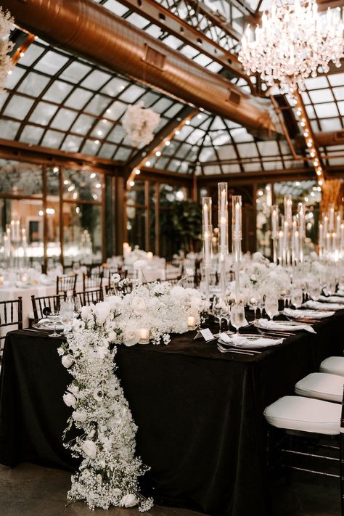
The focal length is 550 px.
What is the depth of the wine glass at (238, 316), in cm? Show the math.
Edges: (237, 303), (237, 333)
Real size ~ 18.8 cm
Size in the image = 333 - 303 = 30 px
Depth = focal length * real size / size in the image = 550 * 18.8 / 30 = 344.7 cm
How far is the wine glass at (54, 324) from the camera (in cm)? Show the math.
Edges: (51, 311), (53, 336)
Real size ~ 18.0 cm
Size in the image = sqrt((53 - 51)**2 + (336 - 311)**2) = 25 px
Depth = focal length * real size / size in the image = 550 * 18.0 / 25 = 396.0 cm
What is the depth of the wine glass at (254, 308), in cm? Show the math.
Edges: (252, 297), (254, 321)
Real size ~ 21.0 cm
Size in the image = sqrt((254 - 252)**2 + (321 - 297)**2) = 24 px
Depth = focal length * real size / size in the image = 550 * 21.0 / 24 = 481.2 cm
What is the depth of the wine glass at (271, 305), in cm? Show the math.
Edges: (271, 293), (272, 319)
Real size ~ 19.7 cm
Size in the image = sqrt((272 - 271)**2 + (319 - 293)**2) = 26 px
Depth = focal length * real size / size in the image = 550 * 19.7 / 26 = 416.7 cm
